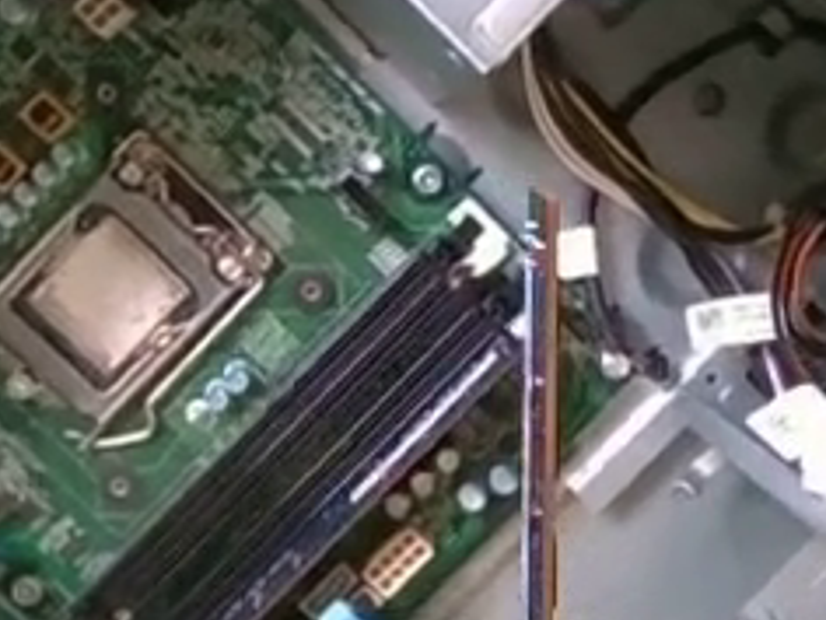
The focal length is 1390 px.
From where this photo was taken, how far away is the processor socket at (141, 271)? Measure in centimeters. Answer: 36.8 centimeters
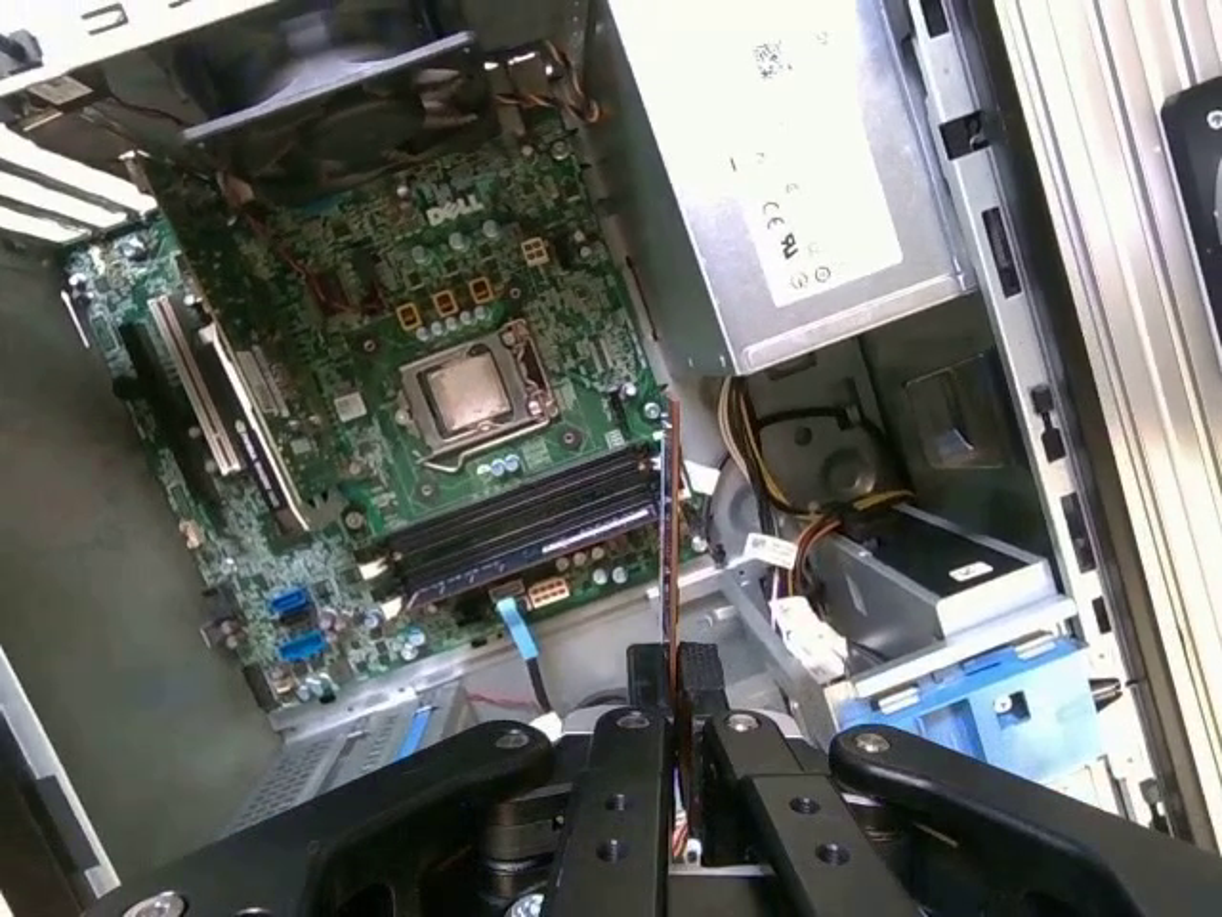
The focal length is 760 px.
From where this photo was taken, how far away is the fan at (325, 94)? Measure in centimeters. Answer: 21.8 centimeters
